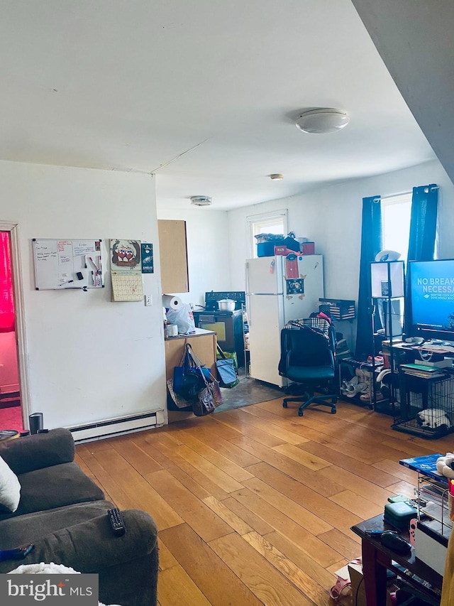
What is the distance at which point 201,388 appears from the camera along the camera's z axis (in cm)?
429

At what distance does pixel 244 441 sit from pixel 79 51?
3.07 meters

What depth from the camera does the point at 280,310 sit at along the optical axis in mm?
5195

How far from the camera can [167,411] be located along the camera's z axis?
4387mm

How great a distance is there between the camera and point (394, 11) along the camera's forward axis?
1203 mm

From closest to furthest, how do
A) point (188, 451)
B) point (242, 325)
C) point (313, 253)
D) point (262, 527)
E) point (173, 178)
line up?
1. point (262, 527)
2. point (188, 451)
3. point (173, 178)
4. point (313, 253)
5. point (242, 325)

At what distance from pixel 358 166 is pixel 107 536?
13.1 feet

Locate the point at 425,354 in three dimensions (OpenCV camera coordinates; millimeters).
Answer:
(1796, 463, 4012)

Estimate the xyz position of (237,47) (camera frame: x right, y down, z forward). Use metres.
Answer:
(0.05, -1.11, 1.93)

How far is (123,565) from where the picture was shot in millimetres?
1480

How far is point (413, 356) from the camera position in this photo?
4215 mm

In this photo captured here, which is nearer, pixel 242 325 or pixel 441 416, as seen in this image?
pixel 441 416

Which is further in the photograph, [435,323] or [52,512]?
[435,323]

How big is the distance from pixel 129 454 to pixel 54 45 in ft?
9.66

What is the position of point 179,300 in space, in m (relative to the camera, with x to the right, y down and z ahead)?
(-0.52, -0.03, 4.78)

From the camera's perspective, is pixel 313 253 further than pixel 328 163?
Yes

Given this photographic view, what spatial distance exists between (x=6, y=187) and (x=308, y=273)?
341 centimetres

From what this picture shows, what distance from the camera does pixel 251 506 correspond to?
2.74 m

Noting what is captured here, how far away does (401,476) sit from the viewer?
9.93ft

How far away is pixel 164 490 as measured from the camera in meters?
3.00

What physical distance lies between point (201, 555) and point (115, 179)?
3108mm

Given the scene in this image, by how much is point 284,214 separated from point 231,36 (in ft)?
14.8

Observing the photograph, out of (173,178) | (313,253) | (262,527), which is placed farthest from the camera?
(313,253)
